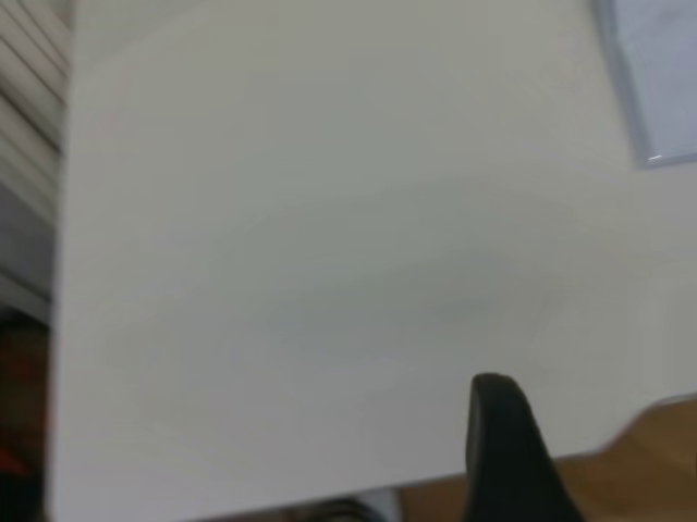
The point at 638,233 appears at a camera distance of 472 mm.
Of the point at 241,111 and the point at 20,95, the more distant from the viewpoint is the point at 20,95.
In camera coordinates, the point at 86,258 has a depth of 548 mm.
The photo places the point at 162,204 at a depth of 555 mm.
